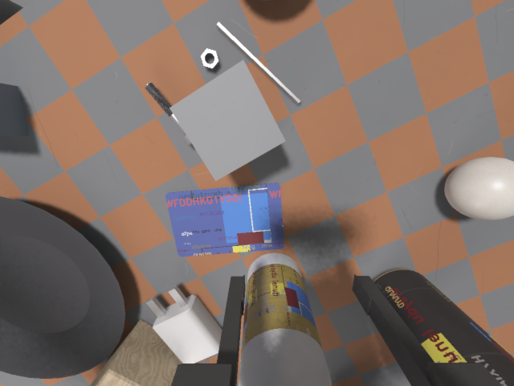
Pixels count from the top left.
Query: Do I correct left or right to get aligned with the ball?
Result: Right
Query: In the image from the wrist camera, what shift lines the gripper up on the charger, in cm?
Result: 7.7 cm left, 7.3 cm down
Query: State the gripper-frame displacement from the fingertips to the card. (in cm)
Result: 4.5 cm left, 0.9 cm up, 6.0 cm forward
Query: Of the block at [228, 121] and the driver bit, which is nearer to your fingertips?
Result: The block
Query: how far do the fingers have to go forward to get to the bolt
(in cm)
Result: 5.4 cm
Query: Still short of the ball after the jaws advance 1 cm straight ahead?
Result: Yes
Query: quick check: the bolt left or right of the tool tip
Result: Left
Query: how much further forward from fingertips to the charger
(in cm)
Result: 3.9 cm
